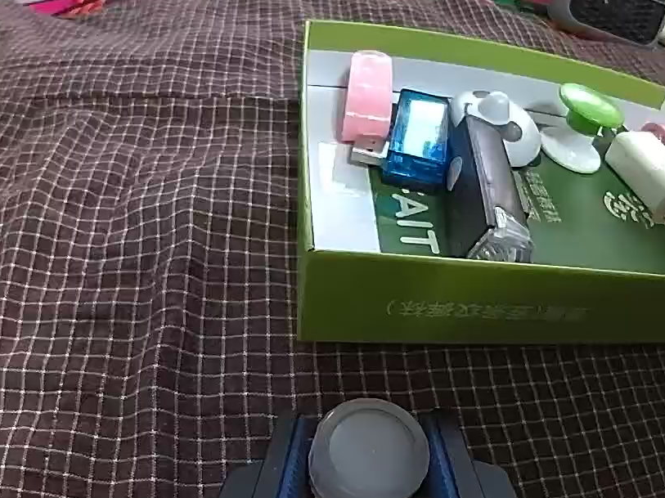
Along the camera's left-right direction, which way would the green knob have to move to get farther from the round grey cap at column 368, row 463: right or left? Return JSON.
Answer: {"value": "right"}
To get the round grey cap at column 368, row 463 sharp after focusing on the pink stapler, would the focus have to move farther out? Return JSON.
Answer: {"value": "no"}
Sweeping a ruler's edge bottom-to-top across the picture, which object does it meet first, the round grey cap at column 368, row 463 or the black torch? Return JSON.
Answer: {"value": "the round grey cap"}
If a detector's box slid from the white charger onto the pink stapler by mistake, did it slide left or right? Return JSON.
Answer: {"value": "left"}
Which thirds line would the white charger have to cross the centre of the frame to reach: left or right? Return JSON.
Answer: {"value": "left"}
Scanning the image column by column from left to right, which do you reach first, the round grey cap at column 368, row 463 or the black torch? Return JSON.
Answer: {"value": "the round grey cap"}
